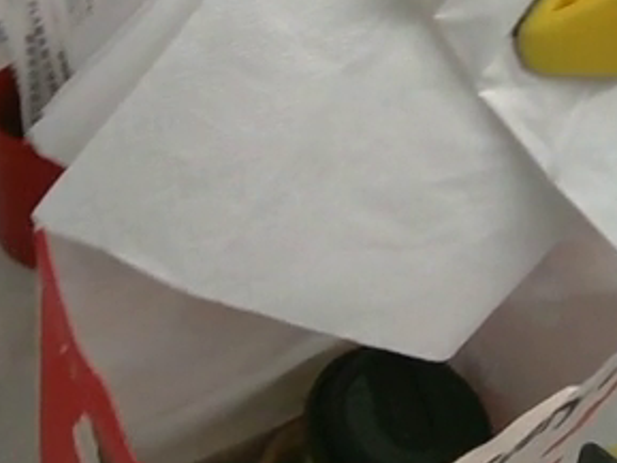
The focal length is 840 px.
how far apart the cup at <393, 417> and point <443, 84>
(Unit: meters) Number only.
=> 0.226
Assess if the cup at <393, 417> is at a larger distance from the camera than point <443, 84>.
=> Yes.
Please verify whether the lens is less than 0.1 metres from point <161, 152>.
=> No.
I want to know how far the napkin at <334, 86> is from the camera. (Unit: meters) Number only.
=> 0.192
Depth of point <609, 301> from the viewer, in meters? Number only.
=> 0.342
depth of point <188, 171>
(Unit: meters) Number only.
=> 0.191
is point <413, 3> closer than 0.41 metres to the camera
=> Yes.
